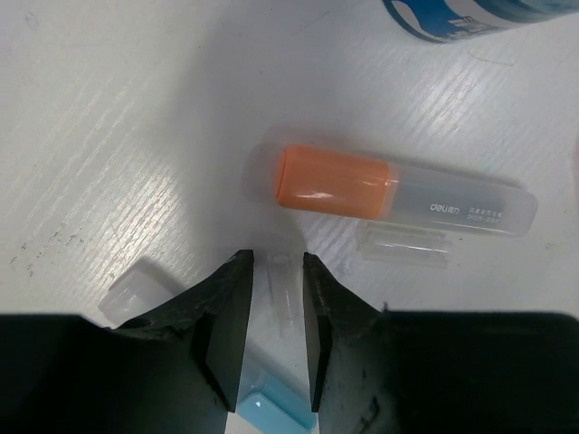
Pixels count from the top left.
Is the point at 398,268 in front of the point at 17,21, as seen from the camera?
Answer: no
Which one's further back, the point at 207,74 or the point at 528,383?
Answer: the point at 207,74
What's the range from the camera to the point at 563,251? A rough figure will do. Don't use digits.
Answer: one hundred eighty millimetres
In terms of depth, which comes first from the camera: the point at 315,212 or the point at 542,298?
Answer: the point at 315,212
